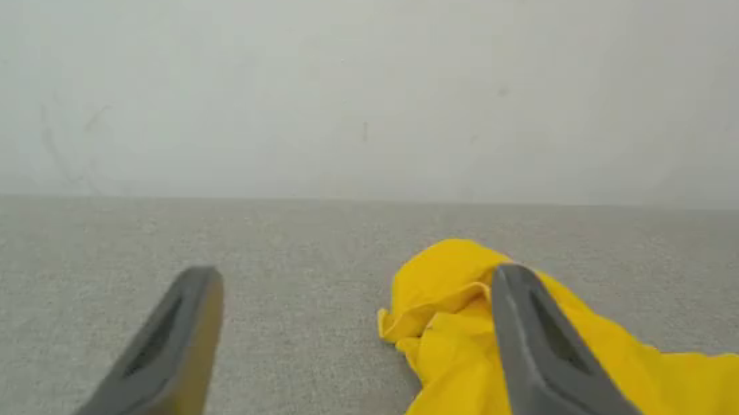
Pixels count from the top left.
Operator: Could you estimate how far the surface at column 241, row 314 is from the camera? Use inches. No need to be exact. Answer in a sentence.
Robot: It's 13 inches away.
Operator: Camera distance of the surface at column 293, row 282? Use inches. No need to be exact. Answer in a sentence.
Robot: I'd say 14 inches.
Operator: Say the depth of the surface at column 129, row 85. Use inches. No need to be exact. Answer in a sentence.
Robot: I'd estimate 21 inches.
